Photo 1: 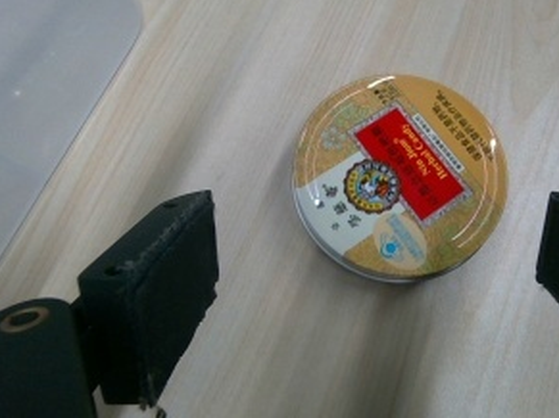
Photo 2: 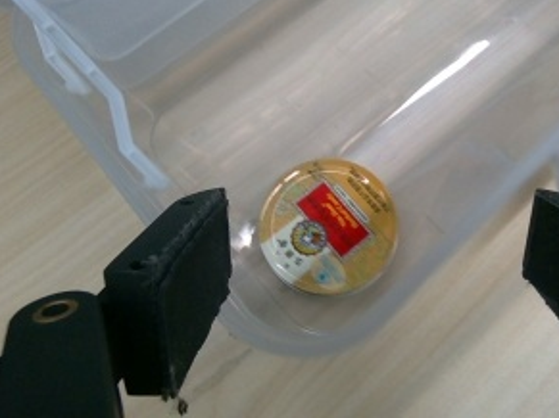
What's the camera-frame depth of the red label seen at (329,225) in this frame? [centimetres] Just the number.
20.8
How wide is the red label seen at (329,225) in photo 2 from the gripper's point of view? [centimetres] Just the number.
1.5
